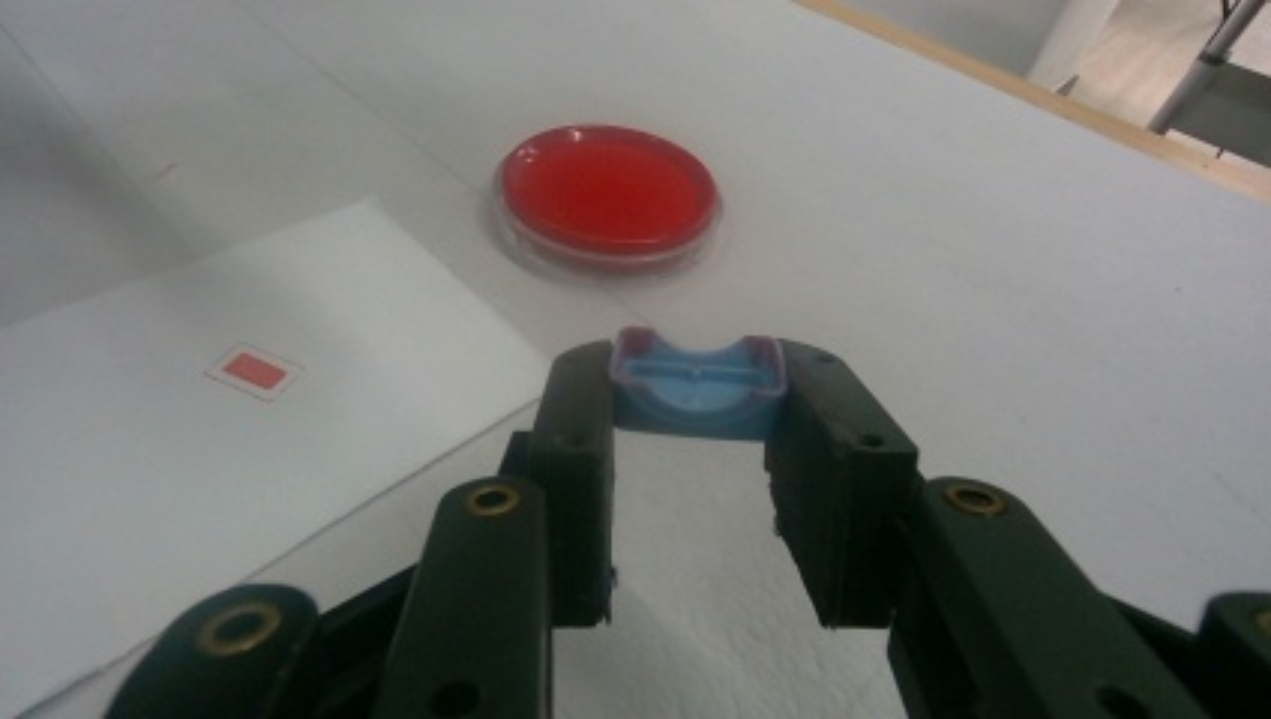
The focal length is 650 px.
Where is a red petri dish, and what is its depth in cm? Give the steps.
Location: (607, 187)
Endpoints: (502, 197), (720, 197)
Size in the image = 720 − 502 = 218 px
Real size ≈ 7.5 cm
Depth = focal length × real size ÷ size in the image = 650 × 7.5 ÷ 218 = 22.4 cm
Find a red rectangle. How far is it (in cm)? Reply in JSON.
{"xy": [256, 369], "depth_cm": 17.2}
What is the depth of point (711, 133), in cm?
29.0
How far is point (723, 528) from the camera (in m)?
0.16
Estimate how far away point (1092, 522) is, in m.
0.17
